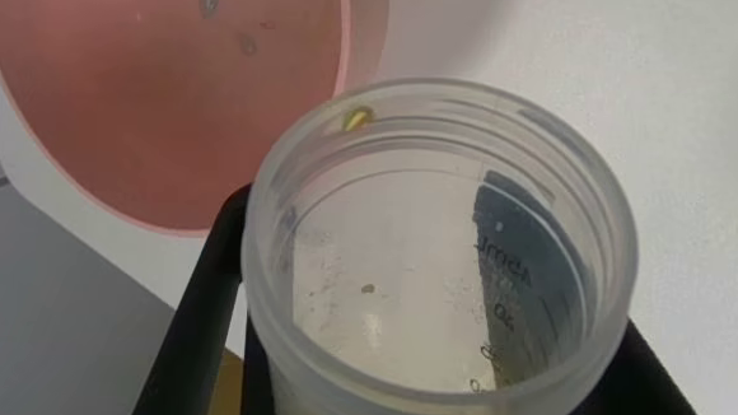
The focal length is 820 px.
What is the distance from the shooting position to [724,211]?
0.867ft

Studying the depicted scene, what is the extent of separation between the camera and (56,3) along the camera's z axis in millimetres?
293

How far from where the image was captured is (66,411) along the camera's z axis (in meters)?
0.659

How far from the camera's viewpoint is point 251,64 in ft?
1.015

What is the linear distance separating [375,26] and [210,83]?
9.9 cm

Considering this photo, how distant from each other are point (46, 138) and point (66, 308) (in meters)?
0.320

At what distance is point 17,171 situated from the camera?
41.9cm

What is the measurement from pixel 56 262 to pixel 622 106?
396 mm

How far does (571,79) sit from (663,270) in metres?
0.071

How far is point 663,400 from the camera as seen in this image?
3.36 inches

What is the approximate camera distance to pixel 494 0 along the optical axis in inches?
10.85

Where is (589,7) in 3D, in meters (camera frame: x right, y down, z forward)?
(0.068, -0.062, 0.262)

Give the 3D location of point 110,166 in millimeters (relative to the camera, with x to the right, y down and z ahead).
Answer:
(-92, -15, 287)

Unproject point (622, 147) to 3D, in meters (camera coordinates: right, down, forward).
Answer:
(0.081, -0.019, 0.272)

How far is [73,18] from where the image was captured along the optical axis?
297 millimetres

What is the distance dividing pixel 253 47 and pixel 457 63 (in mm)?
77

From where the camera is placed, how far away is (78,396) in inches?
26.02
